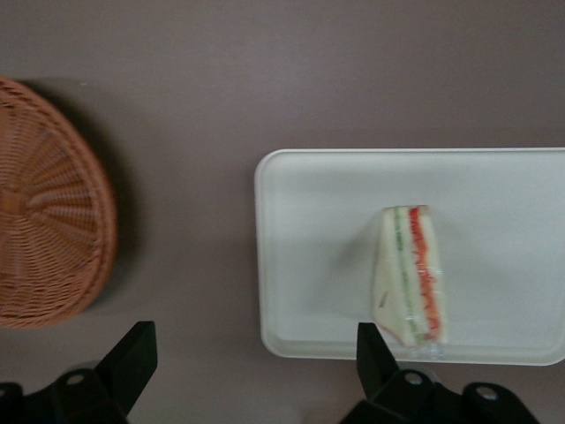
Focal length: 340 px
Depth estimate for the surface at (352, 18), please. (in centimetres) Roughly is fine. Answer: I'd say 34 centimetres.
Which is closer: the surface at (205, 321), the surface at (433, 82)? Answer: Should be the surface at (433, 82).
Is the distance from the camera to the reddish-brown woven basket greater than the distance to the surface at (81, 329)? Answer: No
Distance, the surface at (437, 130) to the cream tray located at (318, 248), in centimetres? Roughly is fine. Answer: It's about 18 centimetres.
